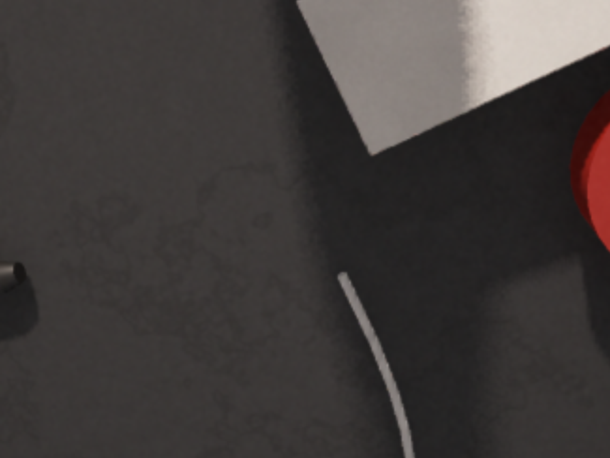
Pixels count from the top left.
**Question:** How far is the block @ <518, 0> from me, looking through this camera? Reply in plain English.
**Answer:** Around 6.6 inches.

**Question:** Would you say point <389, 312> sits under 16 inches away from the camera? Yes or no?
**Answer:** yes

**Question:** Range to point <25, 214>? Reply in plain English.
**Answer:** Looks like 9.2 inches.

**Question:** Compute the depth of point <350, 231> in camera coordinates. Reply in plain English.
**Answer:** The depth is 8.7 inches.

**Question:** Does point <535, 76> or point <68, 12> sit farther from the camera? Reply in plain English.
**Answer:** I think point <68, 12>.

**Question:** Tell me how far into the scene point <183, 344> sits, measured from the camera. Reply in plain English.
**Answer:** Somewhere near 9.6 inches.

